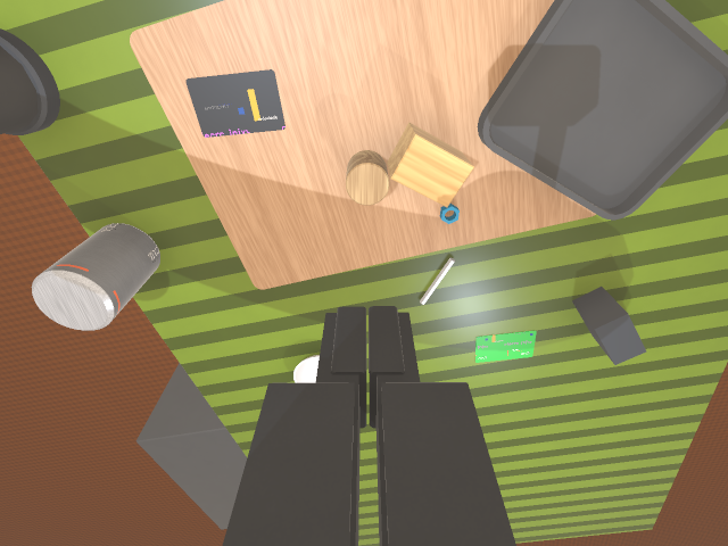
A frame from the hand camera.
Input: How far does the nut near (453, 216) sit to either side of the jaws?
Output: Right 0.10 m.
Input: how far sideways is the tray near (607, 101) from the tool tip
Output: Right 0.24 m.
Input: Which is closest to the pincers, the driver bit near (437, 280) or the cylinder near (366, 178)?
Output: The cylinder.
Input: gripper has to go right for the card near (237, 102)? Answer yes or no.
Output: No.
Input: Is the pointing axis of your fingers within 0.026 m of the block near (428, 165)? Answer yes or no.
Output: No.
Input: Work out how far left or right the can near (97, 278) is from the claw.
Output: Left 0.26 m.
